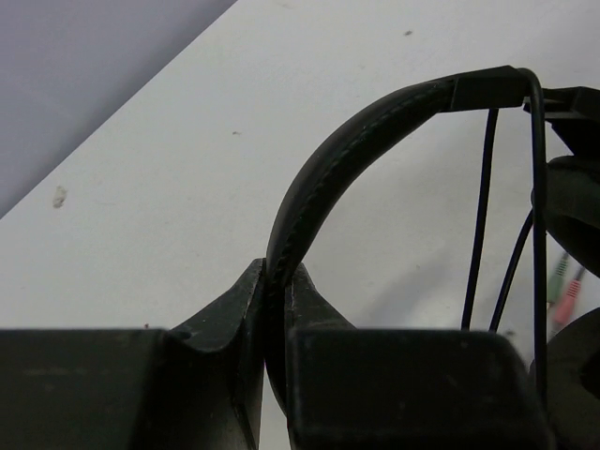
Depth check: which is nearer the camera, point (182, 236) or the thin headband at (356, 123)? thin headband at (356, 123)
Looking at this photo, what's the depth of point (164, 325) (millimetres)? 373
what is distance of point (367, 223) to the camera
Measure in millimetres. 329
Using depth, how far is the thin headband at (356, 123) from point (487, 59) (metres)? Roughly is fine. 0.30
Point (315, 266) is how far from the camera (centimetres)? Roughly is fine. 33
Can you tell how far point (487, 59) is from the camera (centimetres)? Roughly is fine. 33
